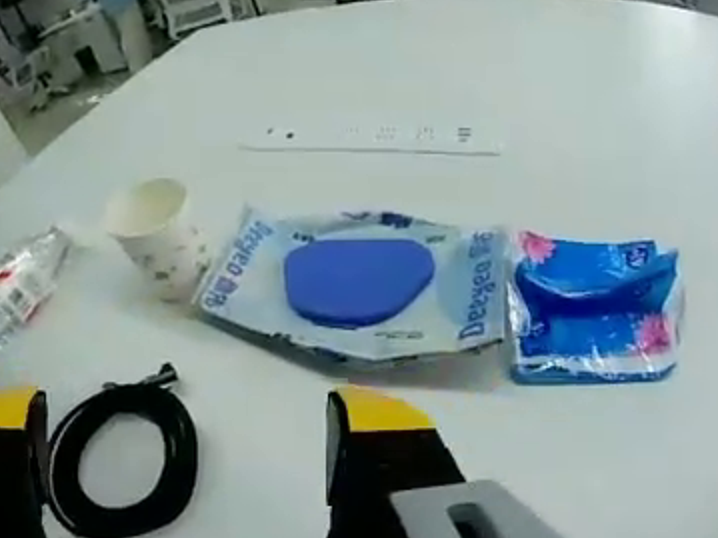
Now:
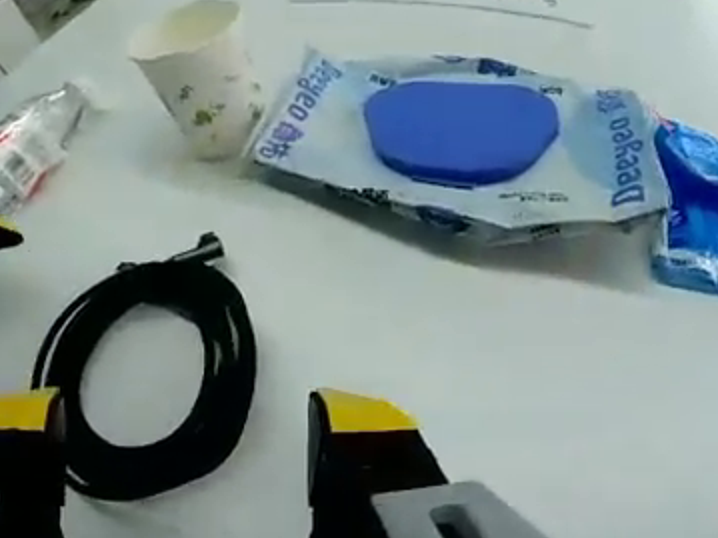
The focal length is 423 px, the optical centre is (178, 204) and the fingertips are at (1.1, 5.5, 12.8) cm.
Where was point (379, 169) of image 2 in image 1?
[290, 315]
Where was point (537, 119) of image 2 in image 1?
[415, 267]
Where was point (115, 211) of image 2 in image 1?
[97, 339]
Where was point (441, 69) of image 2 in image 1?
[349, 224]
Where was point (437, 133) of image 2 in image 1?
[336, 285]
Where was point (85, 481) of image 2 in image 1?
[71, 521]
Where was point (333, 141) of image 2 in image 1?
[259, 291]
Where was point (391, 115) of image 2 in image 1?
[304, 270]
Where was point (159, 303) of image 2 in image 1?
[132, 411]
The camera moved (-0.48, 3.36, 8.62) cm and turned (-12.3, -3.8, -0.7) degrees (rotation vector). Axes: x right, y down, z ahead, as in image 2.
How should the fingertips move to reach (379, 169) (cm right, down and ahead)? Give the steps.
Match in image 1: (290, 315)
Lens distortion: too large to triangulate
Depth ~ 18.8 cm
Right of the camera ~ 9.7 cm
Down from the camera ~ -1.7 cm
Offset = (right, down, depth) - fingertips = (9.7, -1.7, 18.8) - (1.1, 5.5, 12.8) = (8.6, -7.2, 6.0) cm
Between the fingers? no
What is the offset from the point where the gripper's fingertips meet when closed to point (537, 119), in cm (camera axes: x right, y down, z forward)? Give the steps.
Match in image 1: (415, 267)
Lens distortion: too large to triangulate
Depth ~ 14.4 cm
Right of the camera ~ 17.1 cm
Down from the camera ~ -4.1 cm
Offset = (right, down, depth) - fingertips = (17.1, -4.1, 14.4) - (1.1, 5.5, 12.8) = (16.0, -9.6, 1.6) cm
Between the fingers? no
